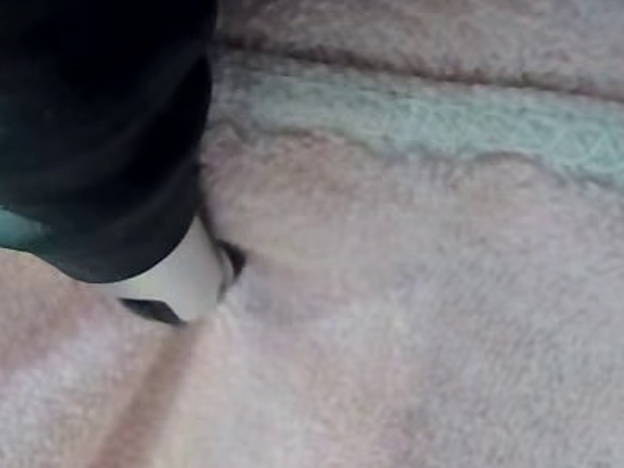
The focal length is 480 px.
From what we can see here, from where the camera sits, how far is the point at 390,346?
10.9cm

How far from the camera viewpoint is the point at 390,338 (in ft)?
0.356

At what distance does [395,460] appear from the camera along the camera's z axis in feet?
0.380

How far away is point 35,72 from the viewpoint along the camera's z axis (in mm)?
55

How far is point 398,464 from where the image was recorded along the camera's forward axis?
0.116 m

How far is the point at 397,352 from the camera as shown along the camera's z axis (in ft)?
0.358

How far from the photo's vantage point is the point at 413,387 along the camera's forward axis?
0.364 ft

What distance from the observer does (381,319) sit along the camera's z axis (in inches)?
4.24

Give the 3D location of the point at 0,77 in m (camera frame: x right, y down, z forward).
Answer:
(-0.037, -0.019, 0.054)

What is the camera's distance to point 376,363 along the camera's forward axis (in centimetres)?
11.1
